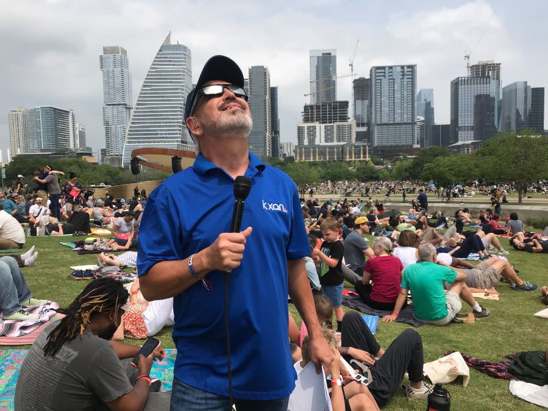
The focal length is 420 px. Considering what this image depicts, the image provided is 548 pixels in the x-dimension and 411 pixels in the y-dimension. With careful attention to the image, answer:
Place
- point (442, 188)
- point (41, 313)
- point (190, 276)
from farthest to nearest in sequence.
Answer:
point (442, 188) → point (41, 313) → point (190, 276)

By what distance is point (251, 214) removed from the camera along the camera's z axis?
157 cm

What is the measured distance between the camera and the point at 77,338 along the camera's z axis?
8.02 ft

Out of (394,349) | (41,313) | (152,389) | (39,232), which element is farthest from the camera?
(39,232)

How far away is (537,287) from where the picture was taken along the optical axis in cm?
879

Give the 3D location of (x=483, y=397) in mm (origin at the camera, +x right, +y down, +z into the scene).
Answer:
(2097, 1923, 4172)

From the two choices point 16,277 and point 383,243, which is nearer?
point 16,277

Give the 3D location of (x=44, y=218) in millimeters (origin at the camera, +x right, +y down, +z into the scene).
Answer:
(-7912, 430, 14320)

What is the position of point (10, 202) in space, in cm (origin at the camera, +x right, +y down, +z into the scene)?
(-1051, -11, 1661)

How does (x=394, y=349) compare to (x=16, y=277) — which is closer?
(x=394, y=349)

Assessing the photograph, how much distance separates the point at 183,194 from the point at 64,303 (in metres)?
5.96

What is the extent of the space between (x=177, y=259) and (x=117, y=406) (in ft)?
4.92

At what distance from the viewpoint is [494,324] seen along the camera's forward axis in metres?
6.42

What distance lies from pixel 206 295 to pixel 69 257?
394 inches

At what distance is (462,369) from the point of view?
14.5 feet

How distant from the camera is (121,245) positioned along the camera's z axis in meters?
11.4

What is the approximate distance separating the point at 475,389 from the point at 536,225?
60.8 feet

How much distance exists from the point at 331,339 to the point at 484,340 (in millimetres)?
3801

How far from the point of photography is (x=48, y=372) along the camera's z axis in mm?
2346

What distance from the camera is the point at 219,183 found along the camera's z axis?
1.63 m

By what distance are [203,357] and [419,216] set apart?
17757 mm

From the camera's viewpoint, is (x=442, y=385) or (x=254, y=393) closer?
(x=254, y=393)

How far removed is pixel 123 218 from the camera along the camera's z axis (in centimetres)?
1339
